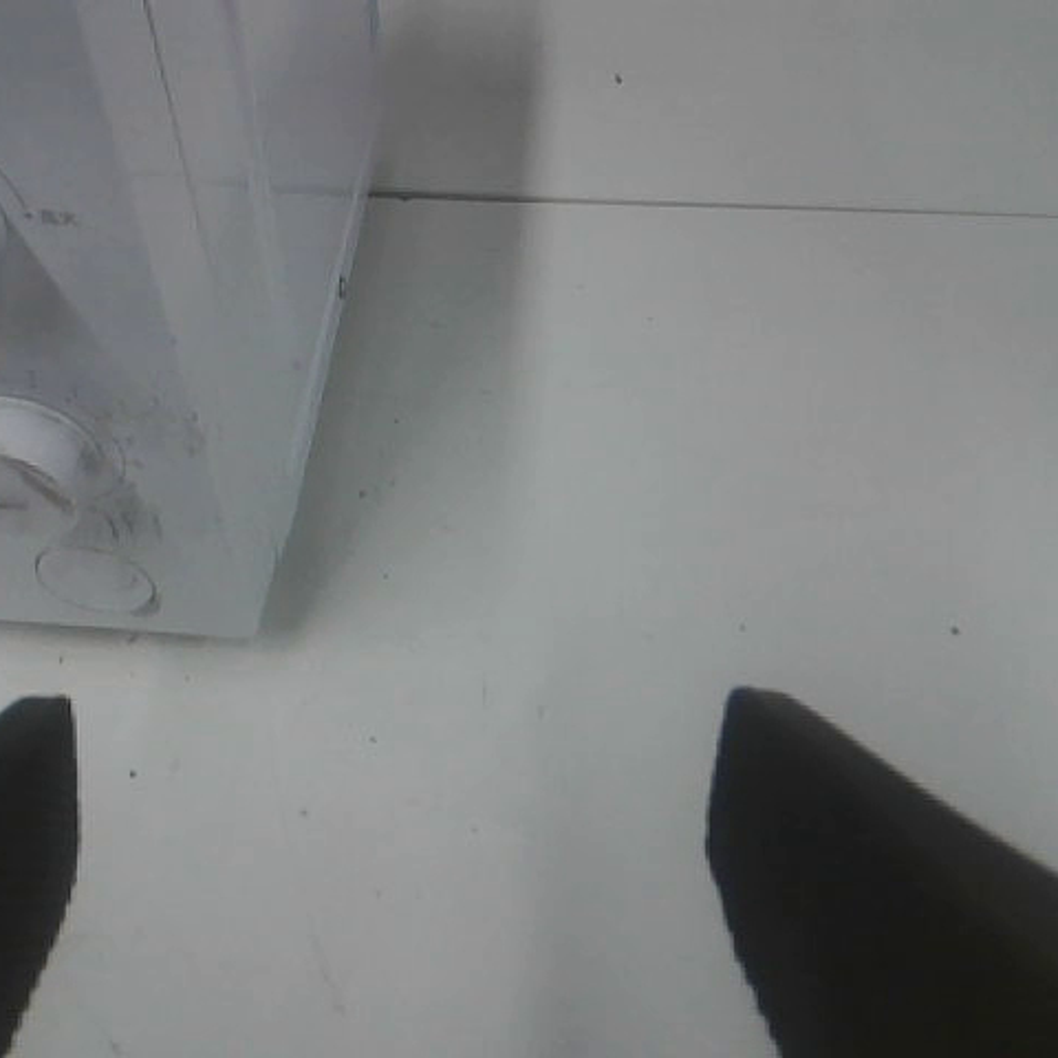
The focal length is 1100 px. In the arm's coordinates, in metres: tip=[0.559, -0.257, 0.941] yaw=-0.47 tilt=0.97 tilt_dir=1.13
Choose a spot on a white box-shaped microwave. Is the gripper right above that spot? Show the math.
White box-shaped microwave: at (20, 247)
Spot straight below the gripper: (411, 1052)
Error right in the picture ≈ -0.079 m
Error up in the picture ≈ 0.131 m
Picture right, in the arm's axes = (cos(yaw), sin(yaw)) = (cos(-0.47), sin(-0.47)) = (0.892, -0.453)
Picture up, in the arm's axes = (-sin(yaw), cos(yaw)) = (0.453, 0.892)
Move = error right × picture right + error up × picture up = -0.079 × (0.892, -0.453) + 0.131 × (0.453, 0.892) = (-0.011, 0.153) m
Goal = tip + move = (0.559, -0.257) + (-0.011, 0.153) = (0.548, -0.104) m
Length of the move = √((-0.011)² + 0.153²) = 0.153 m
Lined up (within 0.02 m)? 0.153 ≥ 0.02, so no
